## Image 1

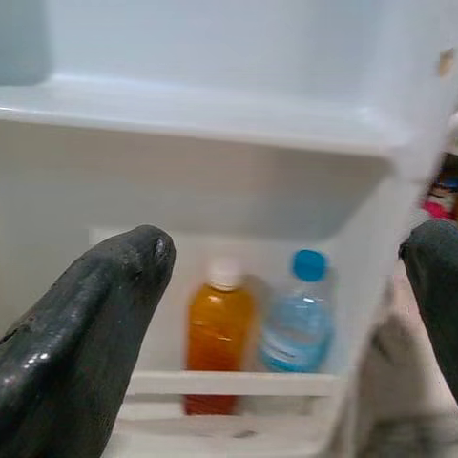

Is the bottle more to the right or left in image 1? right
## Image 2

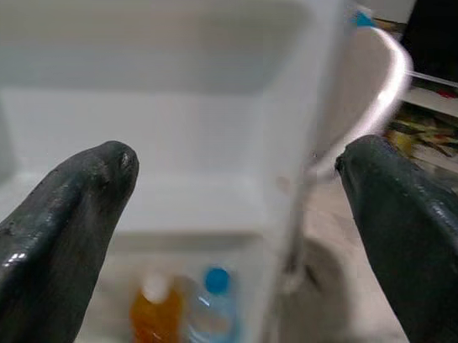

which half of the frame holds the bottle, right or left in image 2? left
